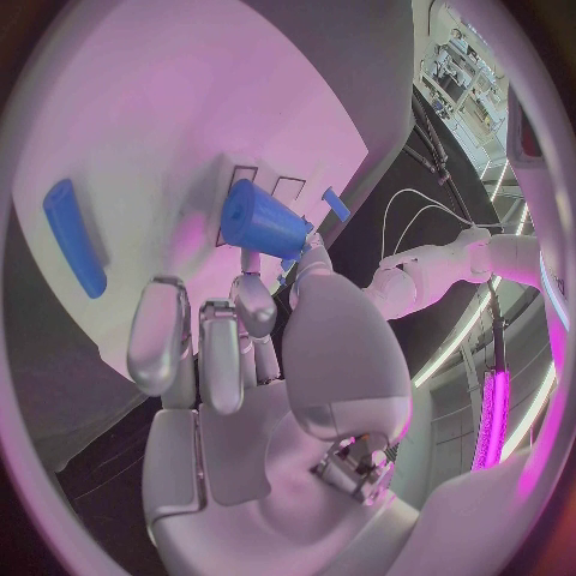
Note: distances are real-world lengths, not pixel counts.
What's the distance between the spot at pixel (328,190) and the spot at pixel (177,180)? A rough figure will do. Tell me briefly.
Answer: Looks like 19 cm.
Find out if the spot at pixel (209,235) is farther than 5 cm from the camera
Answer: Yes.
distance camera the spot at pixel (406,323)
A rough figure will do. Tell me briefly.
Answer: Depth: 81 cm.
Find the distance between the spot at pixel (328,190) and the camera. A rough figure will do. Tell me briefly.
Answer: Looks like 21 cm.
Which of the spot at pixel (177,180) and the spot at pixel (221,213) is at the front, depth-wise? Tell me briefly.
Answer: Should be the spot at pixel (177,180).
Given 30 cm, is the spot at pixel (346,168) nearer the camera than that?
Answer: Yes.
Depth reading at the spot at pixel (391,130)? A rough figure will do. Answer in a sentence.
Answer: The camera is 23 cm from the spot at pixel (391,130).
